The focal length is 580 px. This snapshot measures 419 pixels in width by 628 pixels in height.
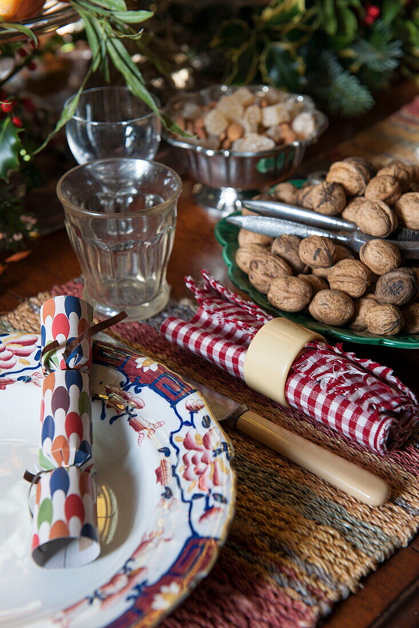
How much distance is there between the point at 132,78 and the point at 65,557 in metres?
0.51

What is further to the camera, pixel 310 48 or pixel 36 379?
pixel 310 48

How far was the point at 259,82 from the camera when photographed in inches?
41.1

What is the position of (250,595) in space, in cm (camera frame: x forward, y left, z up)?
(35, -3, -17)

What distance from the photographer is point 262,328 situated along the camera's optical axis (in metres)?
0.48

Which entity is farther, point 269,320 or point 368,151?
point 368,151

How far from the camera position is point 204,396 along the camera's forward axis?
467 mm

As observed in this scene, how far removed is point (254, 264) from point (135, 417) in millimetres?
219

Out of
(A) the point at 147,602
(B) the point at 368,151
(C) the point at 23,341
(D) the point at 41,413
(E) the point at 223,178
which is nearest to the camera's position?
(A) the point at 147,602

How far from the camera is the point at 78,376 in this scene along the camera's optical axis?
42 cm

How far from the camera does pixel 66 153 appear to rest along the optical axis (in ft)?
2.74

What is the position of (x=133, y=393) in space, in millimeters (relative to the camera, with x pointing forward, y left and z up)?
(436, 57, -59)

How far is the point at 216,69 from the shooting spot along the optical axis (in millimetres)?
1119

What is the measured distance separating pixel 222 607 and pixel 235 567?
1.1 inches

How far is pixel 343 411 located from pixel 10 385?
0.25 meters

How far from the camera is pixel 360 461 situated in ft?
1.47

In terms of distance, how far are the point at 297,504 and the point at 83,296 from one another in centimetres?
33

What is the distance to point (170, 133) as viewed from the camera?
787 mm

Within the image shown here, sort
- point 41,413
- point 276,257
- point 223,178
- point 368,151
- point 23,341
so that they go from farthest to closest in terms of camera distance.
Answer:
1. point 368,151
2. point 223,178
3. point 276,257
4. point 23,341
5. point 41,413

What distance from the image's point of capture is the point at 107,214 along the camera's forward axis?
1.69 feet

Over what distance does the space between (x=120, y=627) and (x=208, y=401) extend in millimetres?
198

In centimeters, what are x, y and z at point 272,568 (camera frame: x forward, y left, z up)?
(37, -4, -16)

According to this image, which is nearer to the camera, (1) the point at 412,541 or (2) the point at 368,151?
(1) the point at 412,541
